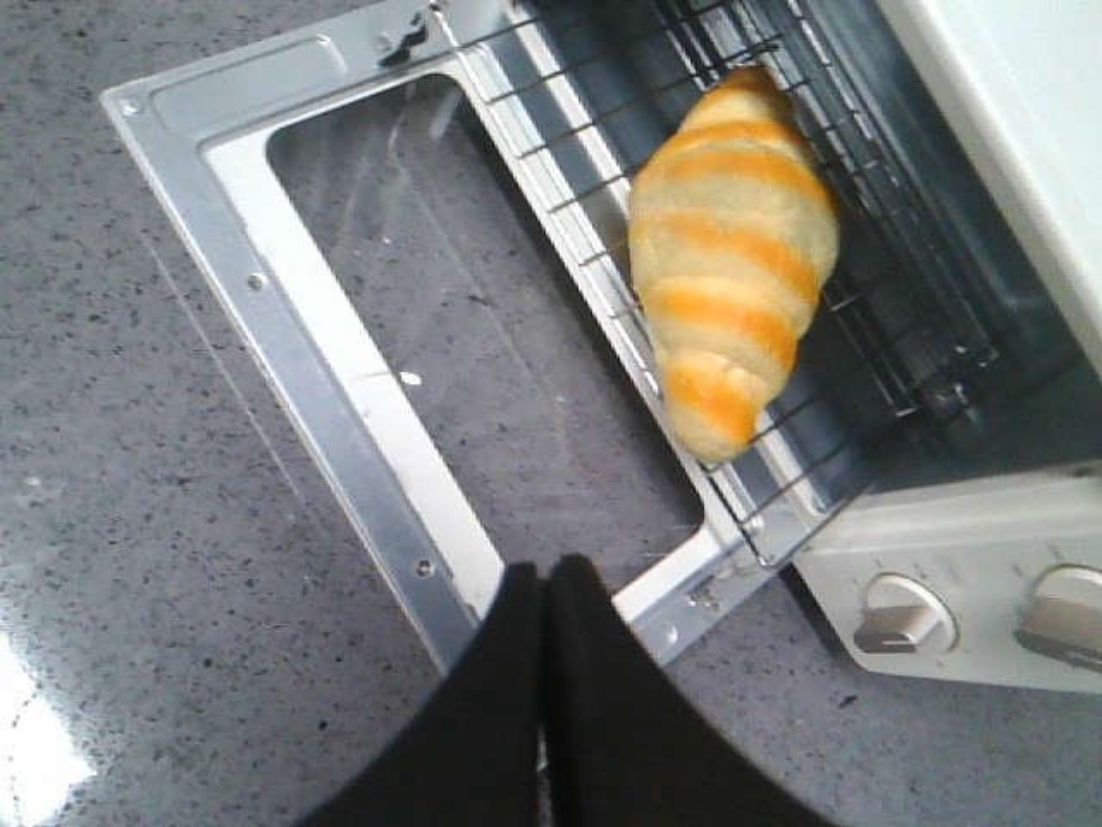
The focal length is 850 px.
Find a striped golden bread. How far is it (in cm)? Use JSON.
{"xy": [732, 228], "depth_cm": 29.1}
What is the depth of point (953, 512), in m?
0.294
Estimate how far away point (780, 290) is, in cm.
29.0
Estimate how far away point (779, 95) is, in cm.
32.6
